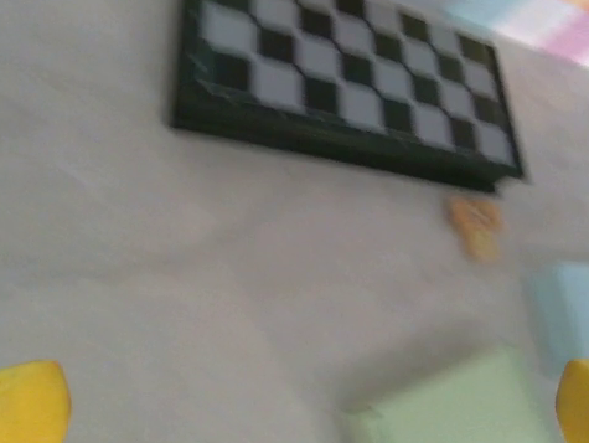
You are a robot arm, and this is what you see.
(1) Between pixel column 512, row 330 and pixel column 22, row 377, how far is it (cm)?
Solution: 46.5 centimeters.
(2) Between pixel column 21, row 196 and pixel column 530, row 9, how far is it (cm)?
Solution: 62.0 centimeters.
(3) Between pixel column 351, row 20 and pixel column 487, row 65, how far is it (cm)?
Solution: 18.1 centimeters.
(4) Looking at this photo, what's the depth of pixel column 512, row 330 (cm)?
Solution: 46.4 centimeters.
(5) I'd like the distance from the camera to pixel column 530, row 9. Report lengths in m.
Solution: 0.609 meters.
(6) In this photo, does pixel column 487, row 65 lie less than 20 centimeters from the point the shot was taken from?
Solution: No.
